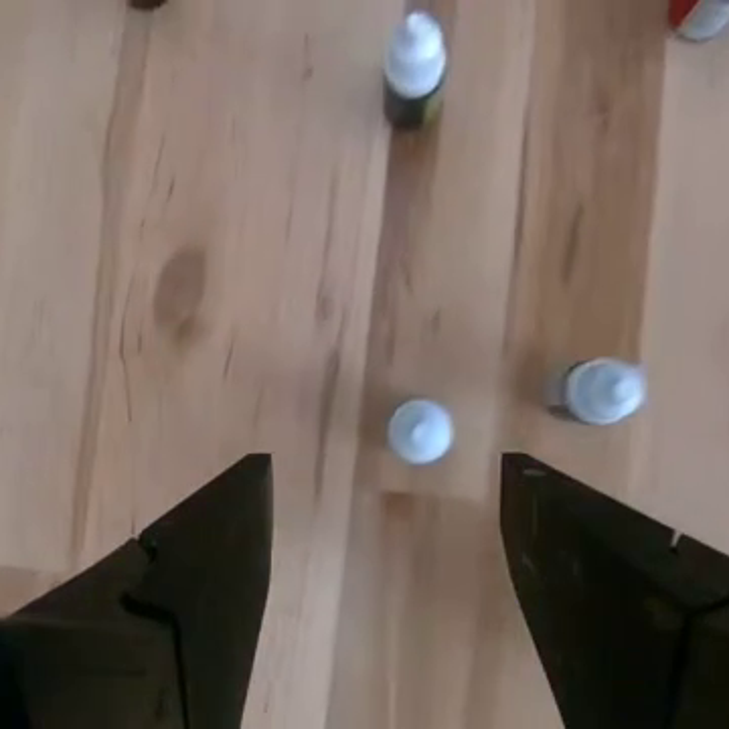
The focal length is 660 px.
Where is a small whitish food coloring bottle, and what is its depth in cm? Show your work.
Pixel: (600, 391)
Edge pixels: (598, 359), (598, 424)
Size in pixels = 424 - 359 = 65 px
Actual size ~ 1.7 cm
Depth = focal length * actual size / size in pixels = 660 * 1.7 / 65 = 17.3 cm
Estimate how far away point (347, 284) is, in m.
0.218
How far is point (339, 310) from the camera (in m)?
0.218
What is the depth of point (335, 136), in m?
0.221
